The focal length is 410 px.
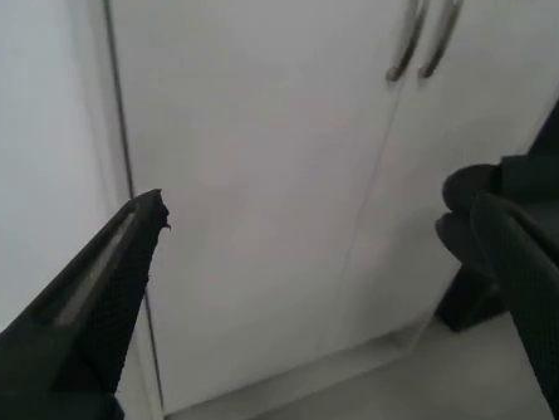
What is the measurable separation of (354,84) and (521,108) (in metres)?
0.220

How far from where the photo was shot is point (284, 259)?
13.95 inches

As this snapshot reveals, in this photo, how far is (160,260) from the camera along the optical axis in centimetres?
28.9

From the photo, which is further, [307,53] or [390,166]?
[390,166]

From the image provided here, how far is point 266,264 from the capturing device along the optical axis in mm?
347

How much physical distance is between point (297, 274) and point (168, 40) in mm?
238

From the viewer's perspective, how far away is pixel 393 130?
321 mm

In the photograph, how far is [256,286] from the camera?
1.179 ft

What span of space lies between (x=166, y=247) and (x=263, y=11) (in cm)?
15.9

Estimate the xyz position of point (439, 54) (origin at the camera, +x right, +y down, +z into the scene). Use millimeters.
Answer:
(114, -111, 291)

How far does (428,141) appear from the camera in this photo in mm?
350

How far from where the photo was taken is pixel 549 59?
37.3cm

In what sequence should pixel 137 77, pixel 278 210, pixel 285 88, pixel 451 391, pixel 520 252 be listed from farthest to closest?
pixel 451 391 > pixel 278 210 > pixel 285 88 > pixel 137 77 > pixel 520 252

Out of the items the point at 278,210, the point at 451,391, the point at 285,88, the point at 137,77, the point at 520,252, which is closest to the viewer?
the point at 520,252

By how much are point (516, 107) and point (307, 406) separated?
1.722 ft

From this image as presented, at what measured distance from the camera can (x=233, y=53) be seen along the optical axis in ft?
0.724

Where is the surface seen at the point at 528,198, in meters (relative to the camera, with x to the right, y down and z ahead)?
(0.143, -0.007, 0.231)

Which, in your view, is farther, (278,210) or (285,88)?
(278,210)

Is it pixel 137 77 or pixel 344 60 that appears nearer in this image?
pixel 137 77

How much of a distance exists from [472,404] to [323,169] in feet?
2.092

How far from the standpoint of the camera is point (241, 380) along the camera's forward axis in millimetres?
473

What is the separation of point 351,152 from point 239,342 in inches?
8.75

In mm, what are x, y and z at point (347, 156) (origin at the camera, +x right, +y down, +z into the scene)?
(52, -41, 313)
